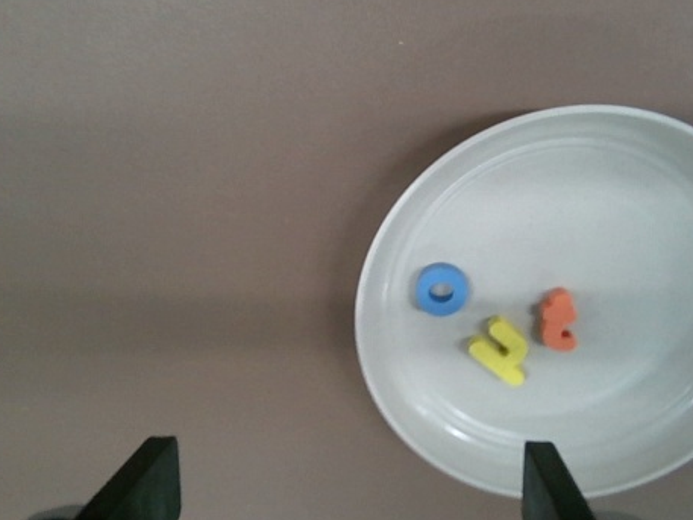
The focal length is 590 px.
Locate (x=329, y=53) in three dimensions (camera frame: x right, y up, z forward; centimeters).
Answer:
(-0.7, 9.1, 25.6)

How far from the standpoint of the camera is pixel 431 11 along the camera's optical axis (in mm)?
246

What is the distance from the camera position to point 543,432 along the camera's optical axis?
0.992 feet

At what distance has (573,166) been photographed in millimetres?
253

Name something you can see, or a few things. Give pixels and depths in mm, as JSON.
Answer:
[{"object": "beige plate", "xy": [666, 194], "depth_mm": 253}]

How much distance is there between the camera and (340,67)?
0.846ft

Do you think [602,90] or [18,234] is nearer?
[602,90]

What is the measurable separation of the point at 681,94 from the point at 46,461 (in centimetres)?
38.5

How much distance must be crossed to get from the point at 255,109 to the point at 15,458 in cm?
24.7

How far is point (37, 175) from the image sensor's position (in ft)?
0.952

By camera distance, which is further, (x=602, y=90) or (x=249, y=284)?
(x=249, y=284)

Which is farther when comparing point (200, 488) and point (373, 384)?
point (200, 488)

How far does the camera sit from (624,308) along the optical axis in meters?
0.277

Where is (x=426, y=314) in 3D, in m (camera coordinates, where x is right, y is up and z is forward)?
(0.039, -0.026, 0.285)

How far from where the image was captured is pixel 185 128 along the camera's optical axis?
275mm

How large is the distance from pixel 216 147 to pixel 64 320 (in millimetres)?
126

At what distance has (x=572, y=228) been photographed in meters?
0.266
